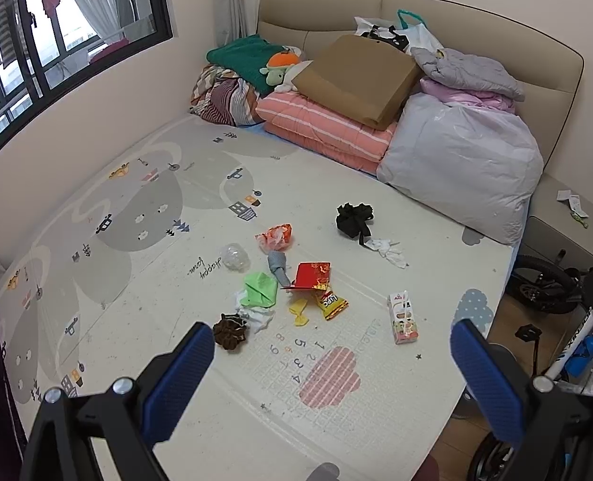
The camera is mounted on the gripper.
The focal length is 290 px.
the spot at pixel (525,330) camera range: 0.724 metres
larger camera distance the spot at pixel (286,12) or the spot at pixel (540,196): the spot at pixel (286,12)
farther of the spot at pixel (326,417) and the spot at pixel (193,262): the spot at pixel (193,262)
